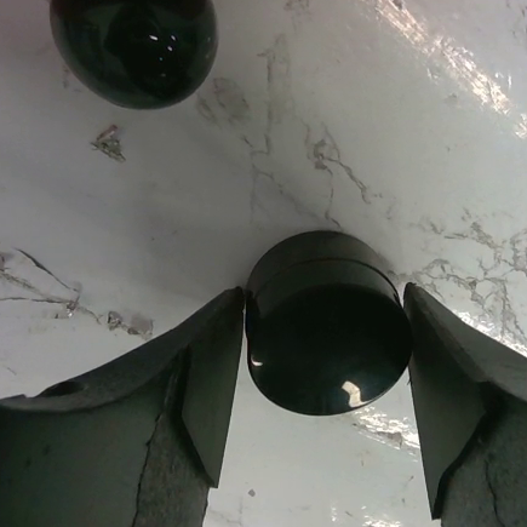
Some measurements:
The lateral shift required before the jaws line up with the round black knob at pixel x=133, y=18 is 3.3 cm to the left.
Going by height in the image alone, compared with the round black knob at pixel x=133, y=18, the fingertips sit lower.
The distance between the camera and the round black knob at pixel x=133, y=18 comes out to 8.4 cm.
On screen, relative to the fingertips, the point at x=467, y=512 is lower.
